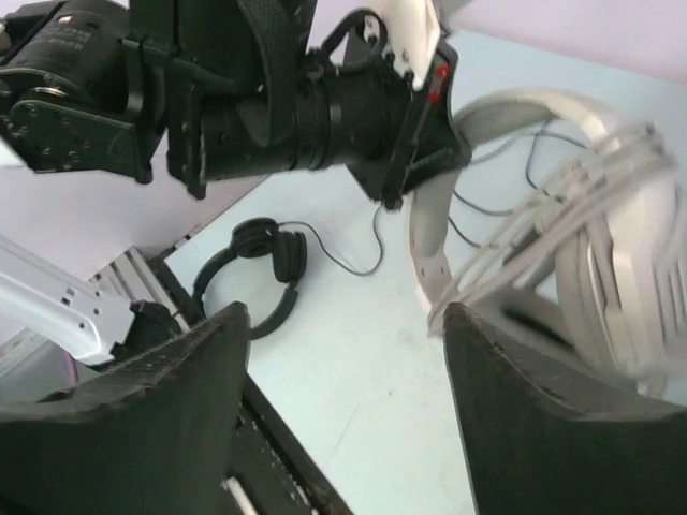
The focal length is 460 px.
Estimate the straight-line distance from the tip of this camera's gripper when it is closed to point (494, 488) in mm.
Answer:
67

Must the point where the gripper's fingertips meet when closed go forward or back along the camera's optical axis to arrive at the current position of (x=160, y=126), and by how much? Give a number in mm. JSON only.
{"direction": "forward", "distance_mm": 72}

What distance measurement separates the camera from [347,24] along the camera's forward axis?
258mm

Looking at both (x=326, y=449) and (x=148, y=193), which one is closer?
(x=326, y=449)

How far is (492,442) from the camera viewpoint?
104mm

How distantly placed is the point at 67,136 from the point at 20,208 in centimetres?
54.6

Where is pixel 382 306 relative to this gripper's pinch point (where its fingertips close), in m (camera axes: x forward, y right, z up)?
(0.419, 0.048, -0.042)

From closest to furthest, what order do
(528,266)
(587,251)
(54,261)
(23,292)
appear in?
1. (587,251)
2. (528,266)
3. (23,292)
4. (54,261)

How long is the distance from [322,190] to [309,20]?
537mm

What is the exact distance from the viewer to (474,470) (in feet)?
0.389

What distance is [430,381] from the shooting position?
0.494 meters

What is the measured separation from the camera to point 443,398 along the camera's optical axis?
0.479m

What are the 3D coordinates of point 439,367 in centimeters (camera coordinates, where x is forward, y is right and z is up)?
(50.1, 10.4, -11.9)

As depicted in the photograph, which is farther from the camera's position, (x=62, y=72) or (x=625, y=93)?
(x=625, y=93)

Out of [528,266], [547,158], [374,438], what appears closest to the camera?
[528,266]

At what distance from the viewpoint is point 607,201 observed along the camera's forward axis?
0.220 metres

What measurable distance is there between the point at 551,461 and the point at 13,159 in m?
0.266

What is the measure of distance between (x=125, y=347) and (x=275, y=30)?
390 millimetres

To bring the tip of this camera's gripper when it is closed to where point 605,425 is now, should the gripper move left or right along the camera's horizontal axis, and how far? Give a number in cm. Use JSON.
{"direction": "right", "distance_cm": 3.2}

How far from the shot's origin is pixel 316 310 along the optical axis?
595 mm

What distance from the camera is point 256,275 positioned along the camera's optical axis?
66.2 cm

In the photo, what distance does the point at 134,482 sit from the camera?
0.243ft

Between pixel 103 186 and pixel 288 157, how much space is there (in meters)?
0.575

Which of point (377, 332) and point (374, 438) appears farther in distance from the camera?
point (377, 332)

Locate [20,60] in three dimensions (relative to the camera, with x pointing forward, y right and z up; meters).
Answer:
(0.198, -0.139, 0.085)

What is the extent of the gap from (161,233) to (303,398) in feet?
1.439

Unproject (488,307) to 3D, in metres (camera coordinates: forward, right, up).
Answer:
(0.283, 0.089, -0.031)
